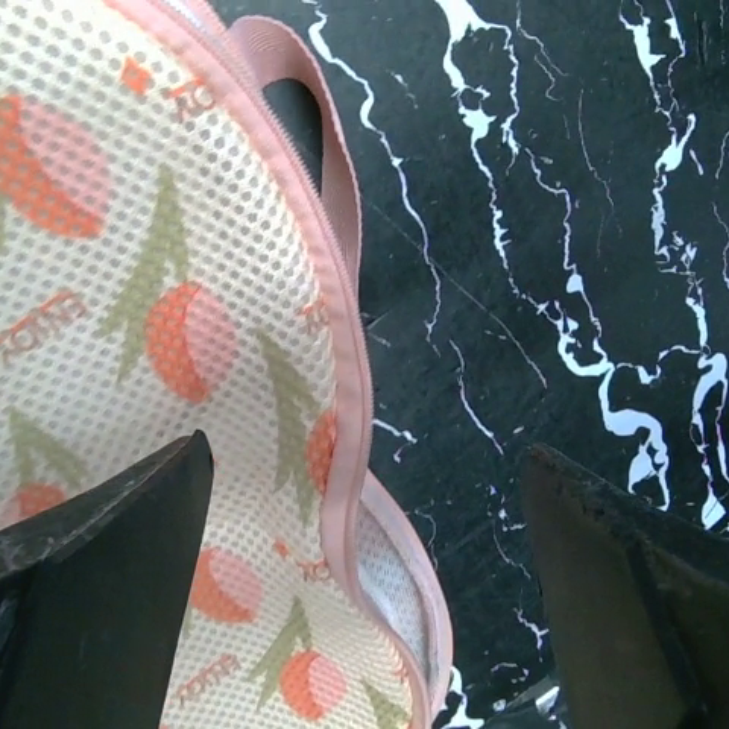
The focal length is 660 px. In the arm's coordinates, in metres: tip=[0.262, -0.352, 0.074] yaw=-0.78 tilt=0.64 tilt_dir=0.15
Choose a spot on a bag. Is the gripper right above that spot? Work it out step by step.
Bag: at (53, 254)
Where the gripper would land: (326, 412)
Offset right in the picture: about -0.058 m
Offset up in the picture: about 0.046 m
Picture right, in the arm's axes = (cos(yaw), sin(yaw)) = (cos(-0.78), sin(-0.78)) = (0.711, -0.703)
Picture up, in the arm's axes = (-sin(yaw), cos(yaw)) = (0.703, 0.711)
Move = offset right * picture right + offset up * picture up = -0.058 * (0.711, -0.703) + 0.046 * (0.703, 0.711) = (-0.009, 0.073) m
New position = tip + move = (0.262, -0.352) + (-0.009, 0.073) = (0.253, -0.279) m
Distance to move = sqrt((-0.009)^2 + 0.073^2) = 0.074 m
Lined up (within 0.02 m)? 0.074 >= 0.02, so no
